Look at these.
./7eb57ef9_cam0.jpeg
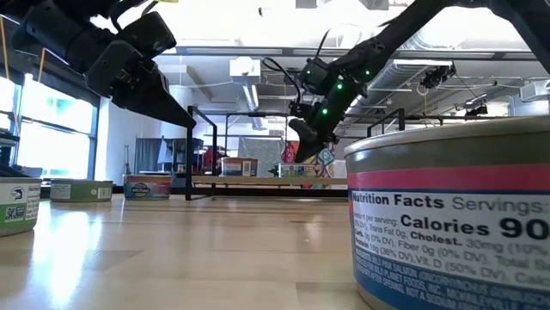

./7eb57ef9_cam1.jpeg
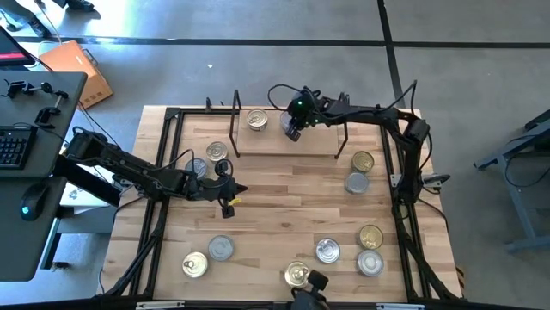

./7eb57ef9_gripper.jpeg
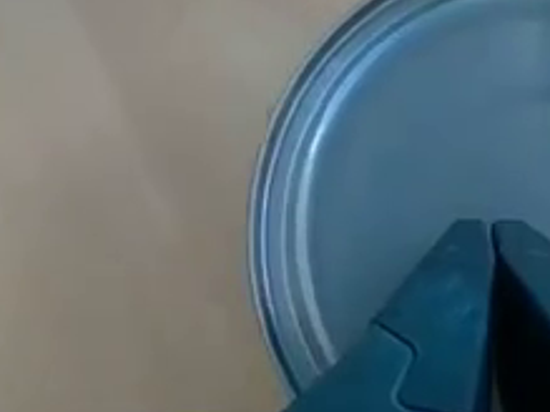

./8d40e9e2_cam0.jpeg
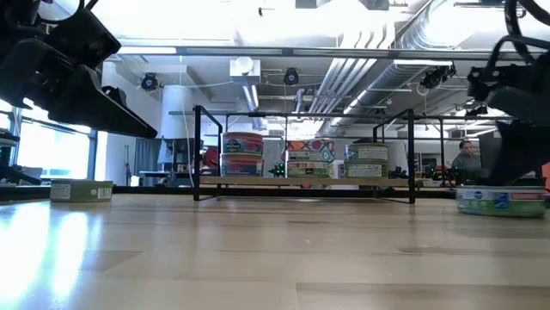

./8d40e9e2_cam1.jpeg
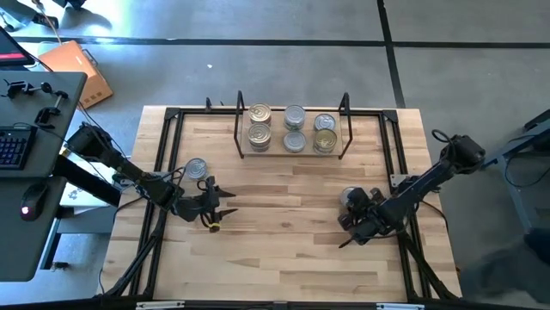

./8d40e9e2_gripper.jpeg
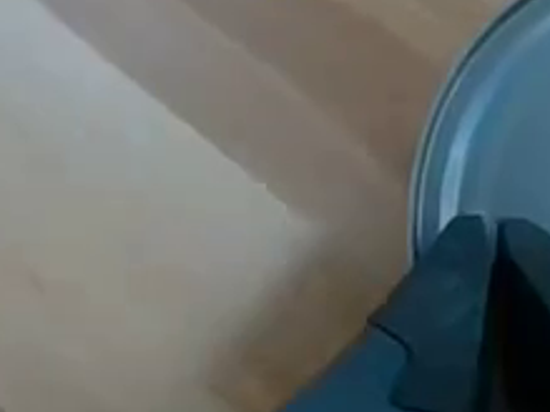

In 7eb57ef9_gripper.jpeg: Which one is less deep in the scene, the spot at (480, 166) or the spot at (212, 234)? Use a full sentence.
The spot at (480, 166) and the spot at (212, 234) differ in depth, and the closer of them is the spot at (480, 166).
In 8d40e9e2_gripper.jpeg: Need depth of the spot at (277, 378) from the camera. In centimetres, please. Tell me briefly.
The depth of the spot at (277, 378) is 13.9 cm.
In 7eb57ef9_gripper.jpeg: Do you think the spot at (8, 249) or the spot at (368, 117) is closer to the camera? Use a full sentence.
From the camera's viewpoint, the closer of the spot at (8, 249) and the spot at (368, 117) is the spot at (368, 117).
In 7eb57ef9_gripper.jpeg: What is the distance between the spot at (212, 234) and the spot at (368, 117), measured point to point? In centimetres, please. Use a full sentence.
distance from the spot at (212, 234) to the spot at (368, 117) is roughly 4.0 cm
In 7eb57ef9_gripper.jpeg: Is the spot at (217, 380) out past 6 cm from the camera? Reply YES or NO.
YES
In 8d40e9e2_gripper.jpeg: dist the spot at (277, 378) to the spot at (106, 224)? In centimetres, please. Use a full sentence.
The vector from the spot at (277, 378) to the spot at (106, 224) has a length of 3.9 cm.
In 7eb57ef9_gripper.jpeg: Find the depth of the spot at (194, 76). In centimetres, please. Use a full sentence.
The z-distance from the camera to the spot at (194, 76) is 15.7 cm.
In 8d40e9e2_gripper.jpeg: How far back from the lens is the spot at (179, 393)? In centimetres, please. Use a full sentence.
The z-distance from the camera to the spot at (179, 393) is 14.2 cm.
